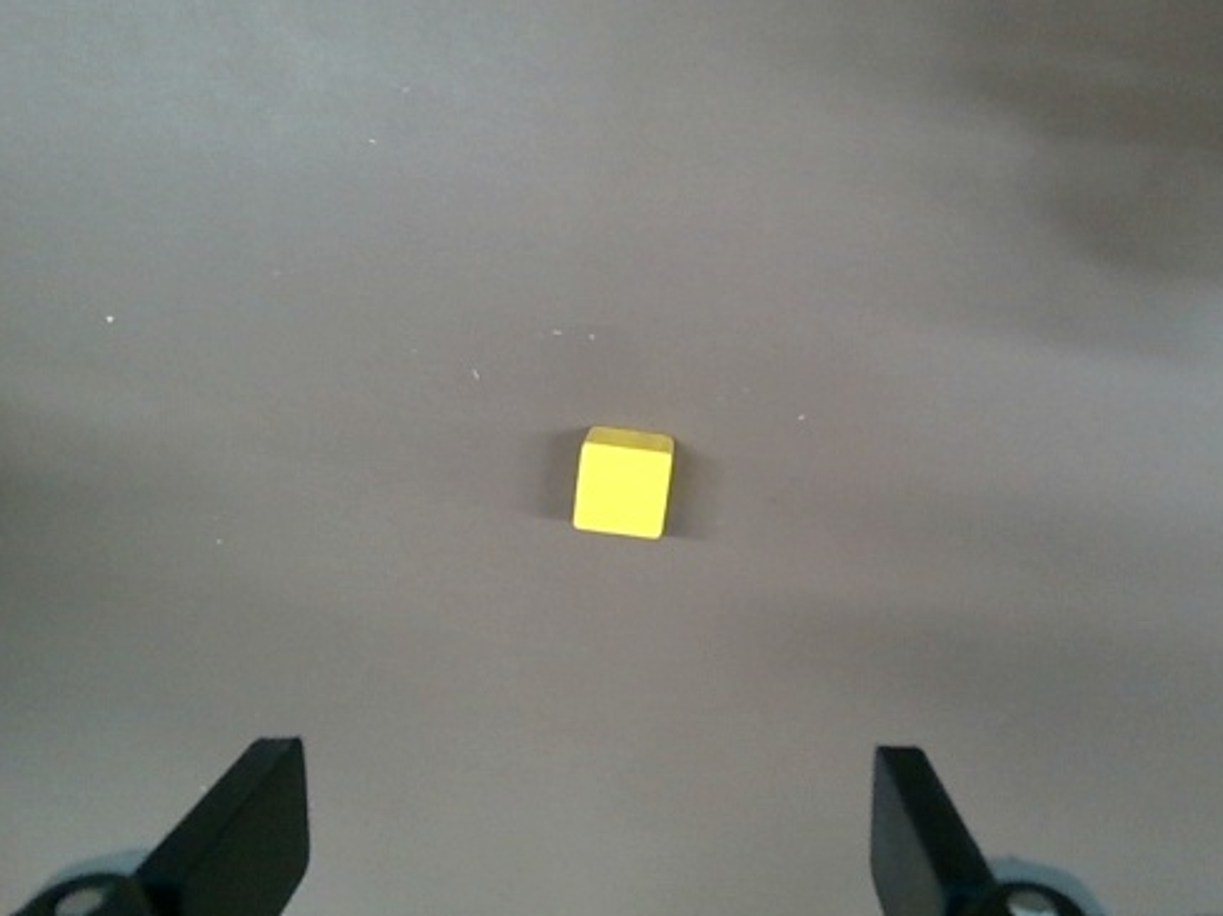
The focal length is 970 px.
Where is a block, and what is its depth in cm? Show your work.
Location: (625, 480)
Edges: (577, 477), (671, 488)
Size in the image = √((671 - 577)² + (488 - 477)²) = 95 px
Physical size ≈ 5.2 cm
Depth = focal length × physical size / size in the image = 970 × 5.2 / 95 = 53.1 cm
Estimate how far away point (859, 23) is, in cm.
52.9
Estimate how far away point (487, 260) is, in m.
0.56
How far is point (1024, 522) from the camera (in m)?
0.58
